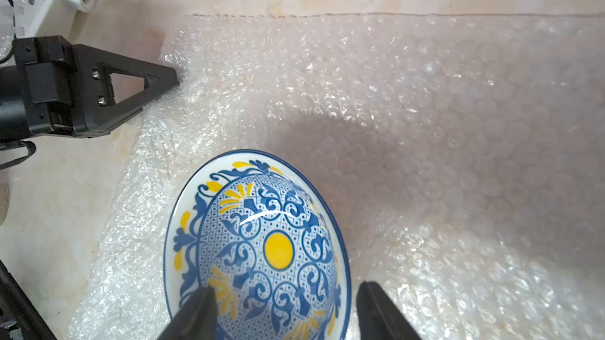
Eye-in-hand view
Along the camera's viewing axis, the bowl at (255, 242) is 19.7 centimeters out.
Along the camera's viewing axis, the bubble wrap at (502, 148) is 15.7 centimeters out.
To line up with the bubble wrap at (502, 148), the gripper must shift right.
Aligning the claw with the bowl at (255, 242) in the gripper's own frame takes 2.4 centimeters left and 5.8 centimeters down.
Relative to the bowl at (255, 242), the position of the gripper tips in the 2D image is lower.
